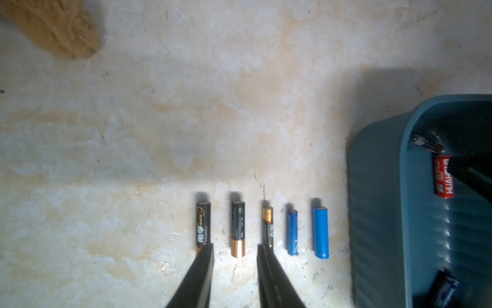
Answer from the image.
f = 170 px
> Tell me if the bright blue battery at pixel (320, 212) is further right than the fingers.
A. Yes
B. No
A. Yes
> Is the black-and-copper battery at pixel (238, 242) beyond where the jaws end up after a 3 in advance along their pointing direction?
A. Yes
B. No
B. No
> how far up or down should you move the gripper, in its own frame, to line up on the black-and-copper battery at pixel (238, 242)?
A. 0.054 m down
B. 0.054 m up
A. 0.054 m down
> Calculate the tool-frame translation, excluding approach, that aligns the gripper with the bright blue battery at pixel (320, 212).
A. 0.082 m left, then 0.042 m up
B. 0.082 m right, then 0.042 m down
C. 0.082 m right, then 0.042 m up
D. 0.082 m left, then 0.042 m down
B. 0.082 m right, then 0.042 m down
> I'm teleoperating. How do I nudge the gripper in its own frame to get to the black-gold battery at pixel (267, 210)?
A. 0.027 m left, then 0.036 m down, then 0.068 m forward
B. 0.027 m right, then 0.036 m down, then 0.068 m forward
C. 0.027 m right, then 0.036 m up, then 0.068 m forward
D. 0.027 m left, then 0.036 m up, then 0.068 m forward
B. 0.027 m right, then 0.036 m down, then 0.068 m forward
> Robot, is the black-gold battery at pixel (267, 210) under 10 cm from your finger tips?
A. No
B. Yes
B. Yes
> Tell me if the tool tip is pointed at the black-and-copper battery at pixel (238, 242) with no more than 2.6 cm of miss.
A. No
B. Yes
A. No
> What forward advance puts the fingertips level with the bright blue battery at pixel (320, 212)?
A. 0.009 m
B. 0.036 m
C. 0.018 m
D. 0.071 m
D. 0.071 m
